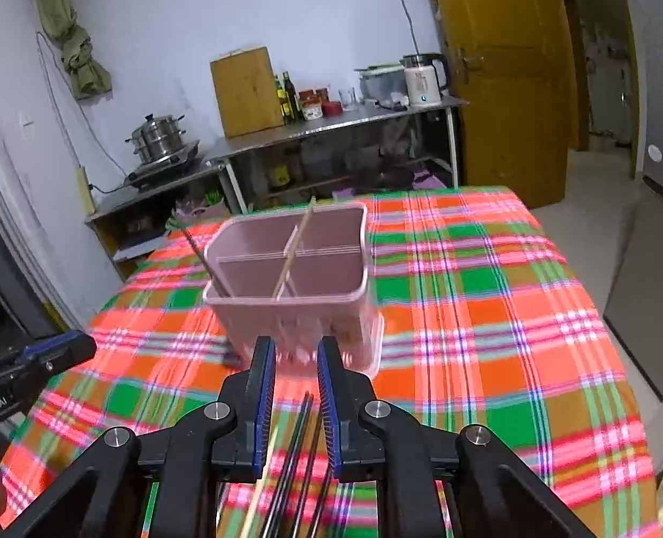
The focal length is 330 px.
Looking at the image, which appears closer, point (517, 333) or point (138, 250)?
point (517, 333)

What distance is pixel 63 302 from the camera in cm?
107.7

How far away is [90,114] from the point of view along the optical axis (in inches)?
52.39

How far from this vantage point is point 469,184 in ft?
5.146

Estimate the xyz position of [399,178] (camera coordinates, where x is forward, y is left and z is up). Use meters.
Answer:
(1.499, -0.326, 0.426)

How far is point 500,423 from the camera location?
0.230 meters

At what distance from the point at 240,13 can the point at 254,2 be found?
0.093 metres

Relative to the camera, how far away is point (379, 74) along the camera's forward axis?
1360 millimetres

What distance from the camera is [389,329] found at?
35.1cm

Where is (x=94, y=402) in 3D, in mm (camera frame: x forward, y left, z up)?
(318, 300, -178)

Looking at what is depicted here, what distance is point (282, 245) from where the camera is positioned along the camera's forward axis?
0.337 m

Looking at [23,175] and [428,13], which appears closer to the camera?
[23,175]

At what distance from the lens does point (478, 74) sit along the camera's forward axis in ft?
4.176

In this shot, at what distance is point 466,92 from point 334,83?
682mm

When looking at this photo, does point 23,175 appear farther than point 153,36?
No

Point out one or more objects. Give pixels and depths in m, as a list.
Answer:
- dark chopsticks (287, 475): 0.235 m
- pink holder (296, 302): 0.255 m

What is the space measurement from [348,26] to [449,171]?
0.917 m

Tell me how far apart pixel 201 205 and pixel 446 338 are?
1.282 metres
